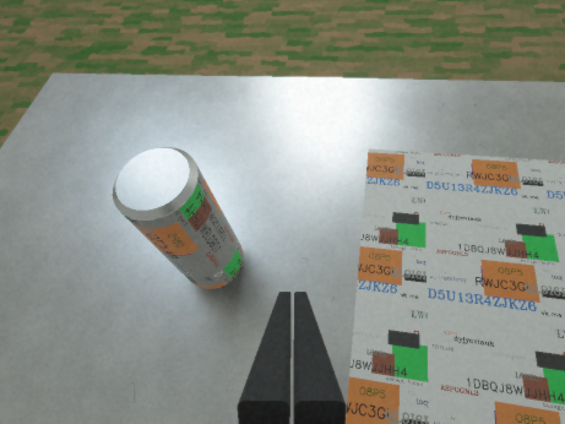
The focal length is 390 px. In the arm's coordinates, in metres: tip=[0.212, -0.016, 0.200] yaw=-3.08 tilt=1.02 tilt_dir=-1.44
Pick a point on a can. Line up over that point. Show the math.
Can: pixel (179, 215)
Where the gripper would land, going straight down: (320, 372)
Gap right in the image ≈ -0.074 m
Gap up in the image ≈ 0.069 m
Image right, in the arm's axes = (cos(yaw), sin(yaw)) = (cos(-3.08), sin(-3.08)) = (-0.998, -0.062)
Image up, in the arm's axes = (-sin(yaw), cos(yaw)) = (0.062, -0.998)
Move = gap right × image right + gap up × image up = -0.074 × (-0.998, -0.062) + 0.069 × (0.062, -0.998) = (0.078, -0.064) m
New position = tip + move = (0.212, -0.016) + (0.078, -0.064) = (0.290, -0.080) m
Distance to move = √(0.078² + (-0.064)²) = 0.101 m
Already lined up (within 0.02 m)? 0.101 ≥ 0.02, so no
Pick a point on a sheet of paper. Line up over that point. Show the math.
Sheet of paper: pixel (505, 311)
Where the gripper would land, going straight down: (320, 372)
Gap right in the image ≈ 0.144 m
Gap up in the image ≈ 0.040 m
Image right, in the arm's axes = (cos(yaw), sin(yaw)) = (cos(-3.08), sin(-3.08)) = (-0.998, -0.062)
Image up, in the arm's axes = (-sin(yaw), cos(yaw)) = (0.062, -0.998)
Move = gap right × image right + gap up × image up = 0.144 × (-0.998, -0.062) + 0.040 × (0.062, -0.998) = (-0.141, -0.049) m
New position = tip + move = (0.212, -0.016) + (-0.141, -0.049) = (0.071, -0.065) m
Distance to move = √((-0.141)² + (-0.049)²) = 0.149 m
Already lined up (within 0.02 m)? 0.149 ≥ 0.02, so no
